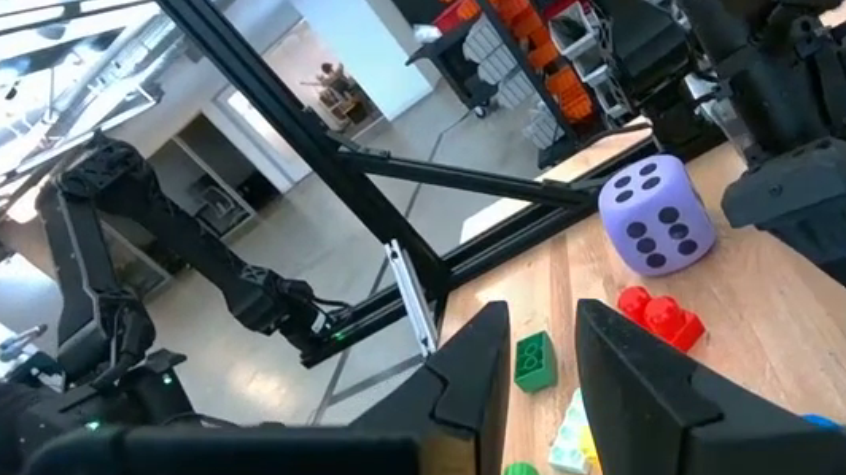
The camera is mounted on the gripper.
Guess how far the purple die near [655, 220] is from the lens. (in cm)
Seen from the camera, the purple die near [655, 220] lies at a depth of 42.8 centimeters.
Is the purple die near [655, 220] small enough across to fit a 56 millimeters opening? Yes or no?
no
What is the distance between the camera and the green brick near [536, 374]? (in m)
From the lens, the green brick near [536, 374] is about 0.441 meters away.
